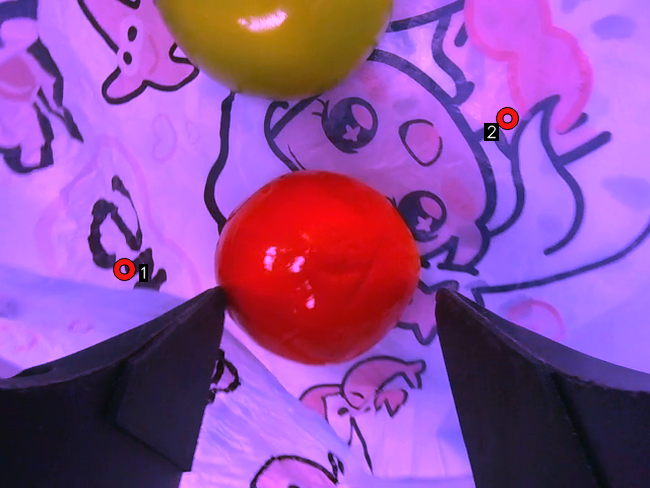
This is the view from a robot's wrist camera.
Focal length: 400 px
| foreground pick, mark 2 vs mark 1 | mark 2 |
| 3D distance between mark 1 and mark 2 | 219 mm |
